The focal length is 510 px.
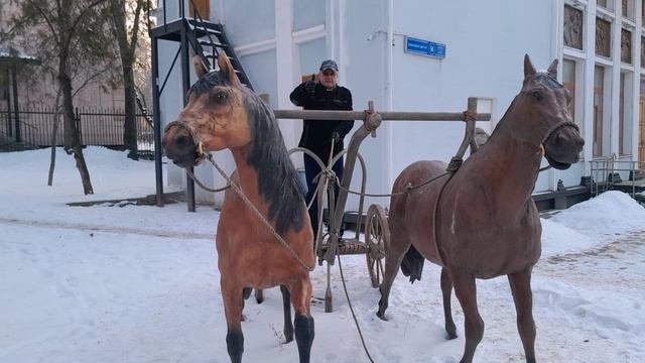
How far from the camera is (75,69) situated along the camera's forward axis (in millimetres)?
14055

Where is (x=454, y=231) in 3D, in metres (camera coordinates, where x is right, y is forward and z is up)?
(0.80, 3.10, -0.30)

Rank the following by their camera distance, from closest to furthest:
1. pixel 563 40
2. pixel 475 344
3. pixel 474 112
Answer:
pixel 475 344, pixel 474 112, pixel 563 40

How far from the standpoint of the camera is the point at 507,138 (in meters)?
2.92

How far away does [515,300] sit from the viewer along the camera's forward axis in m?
3.19

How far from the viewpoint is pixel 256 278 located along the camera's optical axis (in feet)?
9.46

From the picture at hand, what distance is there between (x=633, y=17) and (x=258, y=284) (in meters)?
17.3

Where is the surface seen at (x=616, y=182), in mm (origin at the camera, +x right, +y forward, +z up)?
(8120, 14078, -14)

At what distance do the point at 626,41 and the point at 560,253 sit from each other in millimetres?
11528

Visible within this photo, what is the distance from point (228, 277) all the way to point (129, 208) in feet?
29.0

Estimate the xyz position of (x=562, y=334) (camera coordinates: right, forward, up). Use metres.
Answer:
(1.95, 4.14, -1.24)

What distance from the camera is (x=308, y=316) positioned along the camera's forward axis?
9.64 feet

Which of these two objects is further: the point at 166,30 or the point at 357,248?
the point at 166,30

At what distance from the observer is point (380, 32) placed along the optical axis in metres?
8.10

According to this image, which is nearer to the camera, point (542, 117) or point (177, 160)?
point (177, 160)

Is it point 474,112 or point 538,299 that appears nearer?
point 474,112

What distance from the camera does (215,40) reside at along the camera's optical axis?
36.3ft

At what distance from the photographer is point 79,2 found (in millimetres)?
11938

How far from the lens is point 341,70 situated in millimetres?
8625

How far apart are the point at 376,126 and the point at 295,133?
20.6ft

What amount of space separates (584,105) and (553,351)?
36.0 ft

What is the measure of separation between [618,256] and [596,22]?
30.1 ft

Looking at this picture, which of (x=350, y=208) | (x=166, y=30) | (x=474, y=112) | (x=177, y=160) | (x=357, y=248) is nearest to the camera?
(x=177, y=160)
